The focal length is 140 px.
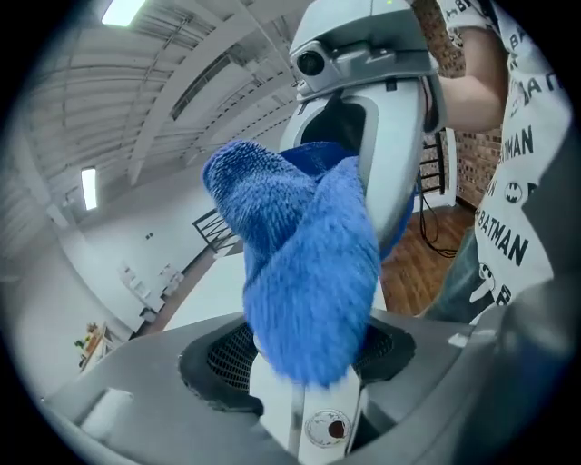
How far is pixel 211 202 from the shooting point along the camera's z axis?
12.767ft

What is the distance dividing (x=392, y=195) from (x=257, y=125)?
528.3cm

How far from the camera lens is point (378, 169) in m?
0.06

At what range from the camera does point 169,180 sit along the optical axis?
2.76 metres

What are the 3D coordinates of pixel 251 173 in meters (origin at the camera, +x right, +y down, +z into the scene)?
(-0.021, -0.030, 0.063)

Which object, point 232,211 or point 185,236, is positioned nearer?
point 232,211

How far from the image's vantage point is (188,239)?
10.353 feet

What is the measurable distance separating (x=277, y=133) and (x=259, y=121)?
0.74 m

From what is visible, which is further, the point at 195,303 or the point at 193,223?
the point at 193,223

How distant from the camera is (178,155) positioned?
2846mm

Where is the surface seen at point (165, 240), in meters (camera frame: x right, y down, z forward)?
(-3.092, 0.154, 2.611)

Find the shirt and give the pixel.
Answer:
(508, 241)

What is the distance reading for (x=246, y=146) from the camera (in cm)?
6.3

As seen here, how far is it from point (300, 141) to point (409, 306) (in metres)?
1.09

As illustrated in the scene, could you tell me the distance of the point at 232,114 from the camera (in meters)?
2.41

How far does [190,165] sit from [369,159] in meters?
4.94

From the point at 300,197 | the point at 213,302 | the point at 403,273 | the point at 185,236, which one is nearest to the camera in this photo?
the point at 300,197

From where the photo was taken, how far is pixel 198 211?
11.417ft
